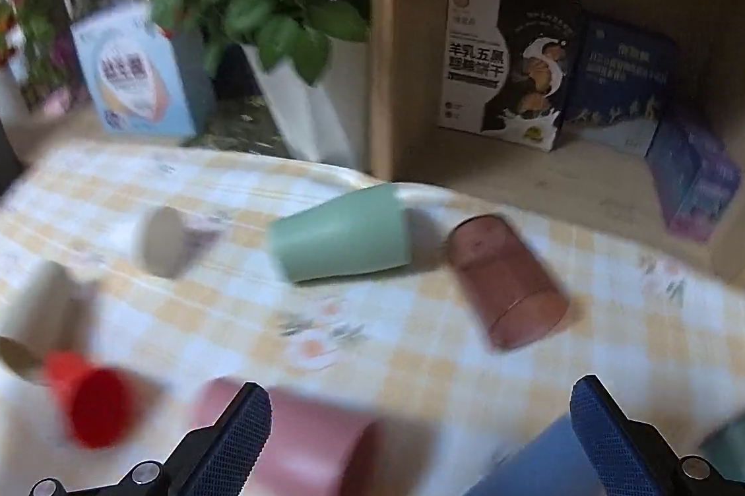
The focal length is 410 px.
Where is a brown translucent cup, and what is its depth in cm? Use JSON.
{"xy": [509, 289], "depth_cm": 28.5}
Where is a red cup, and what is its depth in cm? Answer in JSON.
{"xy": [95, 402], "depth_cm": 21.7}
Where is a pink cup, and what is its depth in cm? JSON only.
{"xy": [319, 456], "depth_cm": 18.7}
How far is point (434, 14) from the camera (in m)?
0.39
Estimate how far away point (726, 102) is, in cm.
40.6
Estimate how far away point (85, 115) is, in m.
0.67
